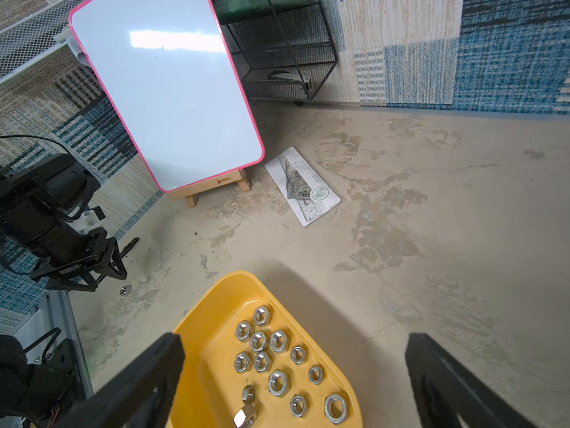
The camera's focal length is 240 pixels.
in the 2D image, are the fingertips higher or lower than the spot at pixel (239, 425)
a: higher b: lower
a: higher
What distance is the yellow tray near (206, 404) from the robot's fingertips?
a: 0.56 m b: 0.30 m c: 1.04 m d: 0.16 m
b: 0.30 m
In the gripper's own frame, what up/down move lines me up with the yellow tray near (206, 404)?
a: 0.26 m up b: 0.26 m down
b: 0.26 m down
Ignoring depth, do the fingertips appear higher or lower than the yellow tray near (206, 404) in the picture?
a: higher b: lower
a: higher
